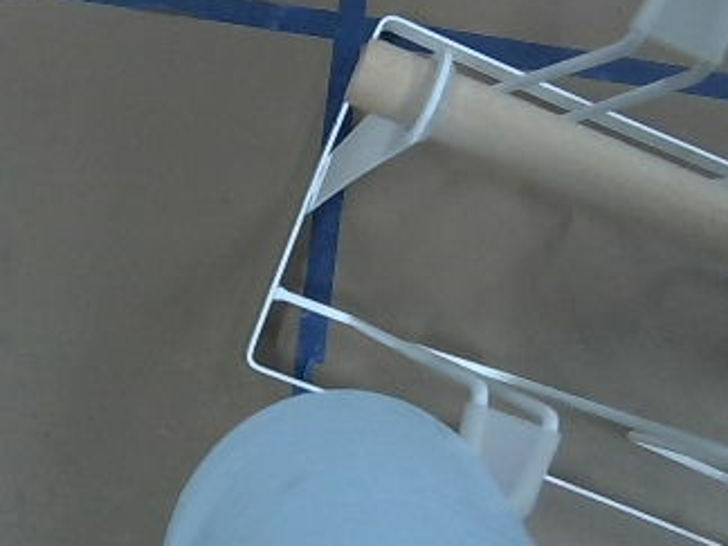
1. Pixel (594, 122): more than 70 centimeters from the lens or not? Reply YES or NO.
NO
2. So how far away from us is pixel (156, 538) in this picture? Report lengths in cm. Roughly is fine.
Somewhere near 35 centimeters.
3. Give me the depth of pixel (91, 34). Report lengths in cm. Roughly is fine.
36 centimeters from the camera.
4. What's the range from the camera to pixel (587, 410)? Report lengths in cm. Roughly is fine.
About 38 centimeters from the camera.
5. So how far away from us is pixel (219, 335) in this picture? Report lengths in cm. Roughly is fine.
It's about 36 centimeters away.
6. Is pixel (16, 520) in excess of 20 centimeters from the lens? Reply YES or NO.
YES
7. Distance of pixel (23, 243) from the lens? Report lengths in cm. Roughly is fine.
35 centimeters, roughly.
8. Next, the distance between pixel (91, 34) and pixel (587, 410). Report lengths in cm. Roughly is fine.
22 centimeters
